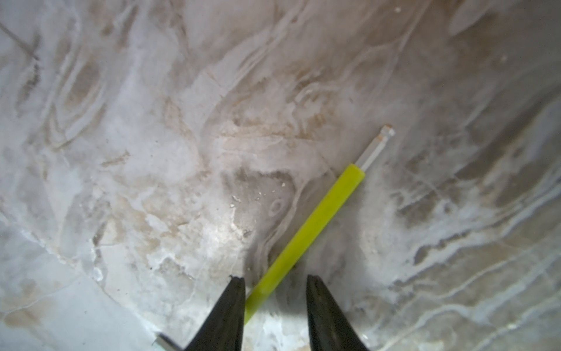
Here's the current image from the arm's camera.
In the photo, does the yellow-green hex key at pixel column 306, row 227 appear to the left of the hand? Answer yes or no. no
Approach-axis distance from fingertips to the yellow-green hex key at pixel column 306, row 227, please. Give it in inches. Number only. 0.3
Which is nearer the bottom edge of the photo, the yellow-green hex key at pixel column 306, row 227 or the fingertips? the fingertips
